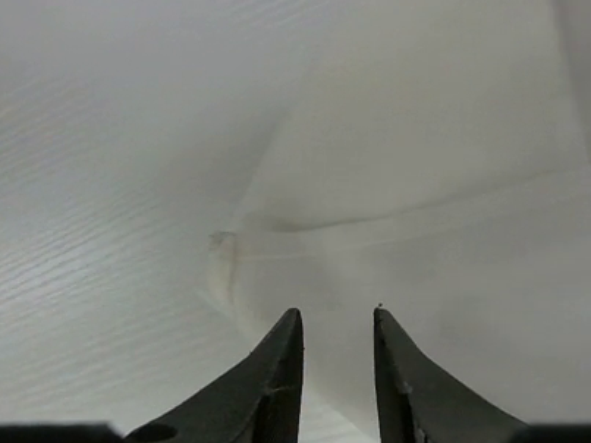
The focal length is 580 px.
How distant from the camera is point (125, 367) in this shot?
0.249 meters

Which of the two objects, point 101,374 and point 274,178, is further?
point 101,374

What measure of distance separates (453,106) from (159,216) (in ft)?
0.407

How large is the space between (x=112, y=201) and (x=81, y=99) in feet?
0.151

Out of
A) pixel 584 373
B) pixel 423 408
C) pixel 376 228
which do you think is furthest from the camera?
pixel 376 228

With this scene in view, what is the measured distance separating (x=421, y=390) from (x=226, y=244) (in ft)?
0.473

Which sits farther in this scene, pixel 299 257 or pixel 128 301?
pixel 128 301

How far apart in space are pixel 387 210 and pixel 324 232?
0.025m

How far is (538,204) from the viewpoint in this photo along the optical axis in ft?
0.572

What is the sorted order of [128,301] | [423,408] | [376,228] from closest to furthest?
[423,408] < [376,228] < [128,301]

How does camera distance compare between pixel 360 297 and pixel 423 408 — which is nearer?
pixel 423 408

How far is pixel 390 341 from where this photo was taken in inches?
4.60

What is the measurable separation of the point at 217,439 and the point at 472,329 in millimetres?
133

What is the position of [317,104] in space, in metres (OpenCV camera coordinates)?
(0.008, -0.041, 0.206)

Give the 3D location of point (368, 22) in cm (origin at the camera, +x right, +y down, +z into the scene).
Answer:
(2.5, -6.8, 19.6)

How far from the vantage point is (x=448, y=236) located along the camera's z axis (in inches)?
7.36

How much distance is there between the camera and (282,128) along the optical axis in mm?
212

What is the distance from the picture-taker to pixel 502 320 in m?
0.180

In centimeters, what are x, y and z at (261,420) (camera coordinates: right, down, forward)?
(-0.5, 2.9, 8.4)

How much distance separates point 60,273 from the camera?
0.859ft

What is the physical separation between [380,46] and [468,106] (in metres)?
0.037

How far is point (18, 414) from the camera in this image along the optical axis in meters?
0.278

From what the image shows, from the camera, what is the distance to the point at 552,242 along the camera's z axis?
0.173 metres
